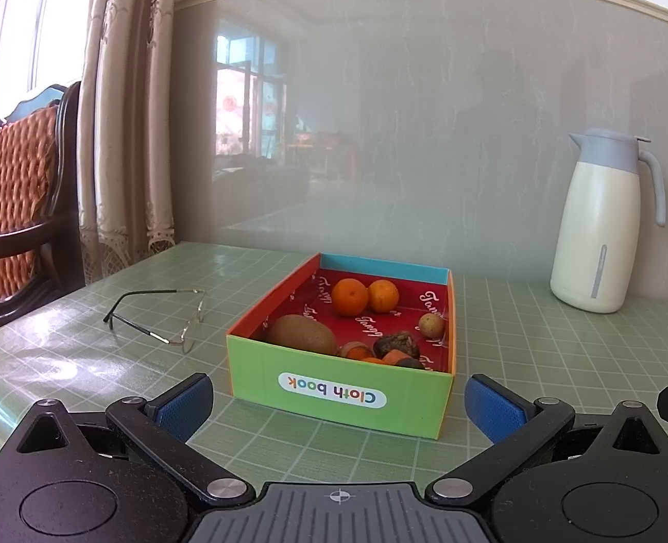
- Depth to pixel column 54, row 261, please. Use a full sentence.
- Pixel column 54, row 261 appears at a camera distance of 70.1 centimetres.
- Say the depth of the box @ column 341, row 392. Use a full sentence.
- The estimated depth of the box @ column 341, row 392 from the camera is 26.1 centimetres.
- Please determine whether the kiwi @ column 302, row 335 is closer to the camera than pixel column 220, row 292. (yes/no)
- yes
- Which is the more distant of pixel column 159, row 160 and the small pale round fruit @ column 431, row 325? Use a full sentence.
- Out of pixel column 159, row 160 and the small pale round fruit @ column 431, row 325, the one further from the camera is pixel column 159, row 160.
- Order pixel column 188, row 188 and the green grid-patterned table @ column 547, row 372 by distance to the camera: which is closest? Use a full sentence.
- Between the green grid-patterned table @ column 547, row 372 and pixel column 188, row 188, the nearer to the camera turns out to be the green grid-patterned table @ column 547, row 372.
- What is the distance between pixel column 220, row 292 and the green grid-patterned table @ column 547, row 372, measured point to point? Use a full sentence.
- distance from pixel column 220, row 292 to the green grid-patterned table @ column 547, row 372 is roughly 41.3 centimetres
